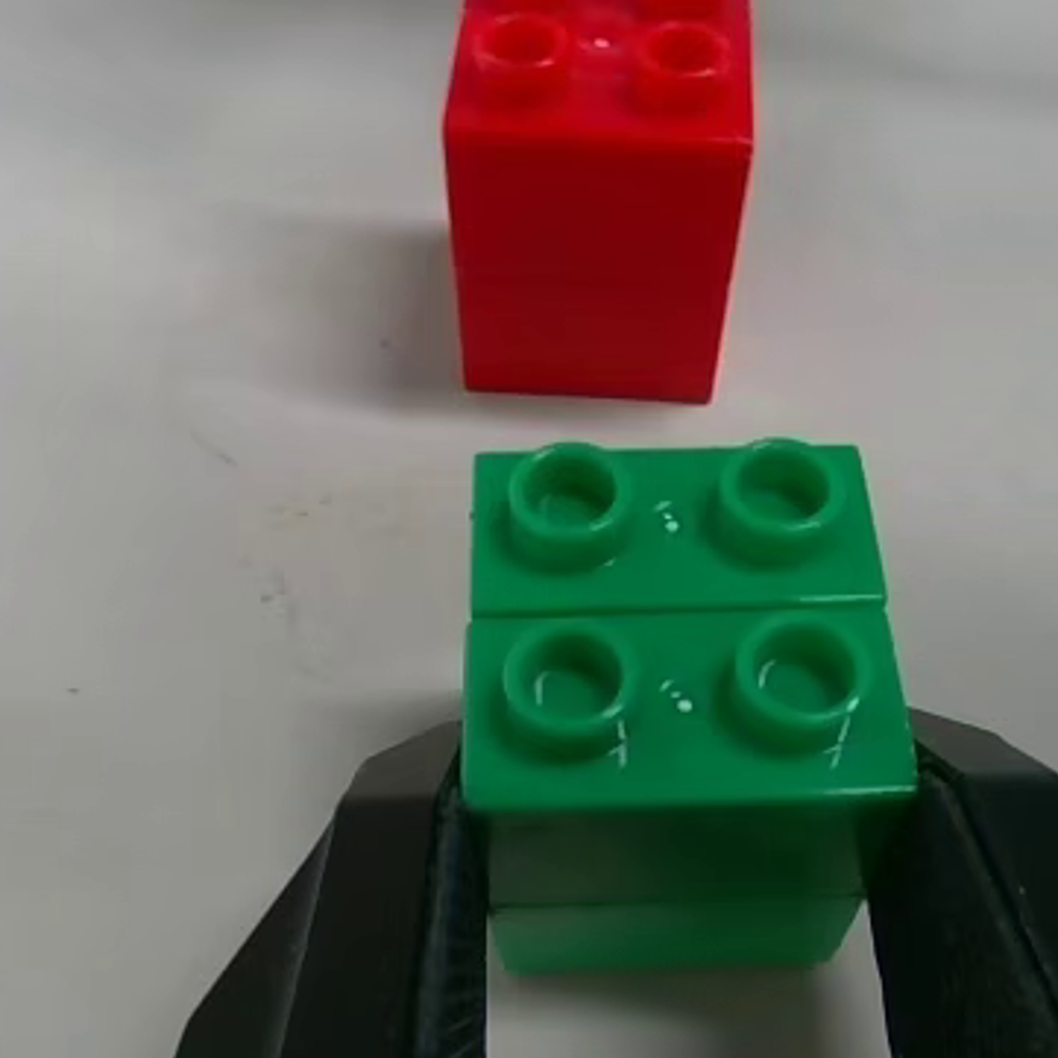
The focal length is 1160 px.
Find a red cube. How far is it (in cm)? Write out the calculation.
Pixel: (602, 186)
Edge pixels: (446, 194), (745, 194)
Span in the image = 745 - 446 = 299 px
Real span ≈ 2.8 cm
Depth = focal length × real span / span in the image = 1160 × 2.8 / 299 = 10.9 cm
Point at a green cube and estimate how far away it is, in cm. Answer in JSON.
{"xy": [681, 707], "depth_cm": 8.3}
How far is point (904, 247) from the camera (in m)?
0.15
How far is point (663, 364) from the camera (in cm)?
12.9
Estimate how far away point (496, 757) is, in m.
0.08
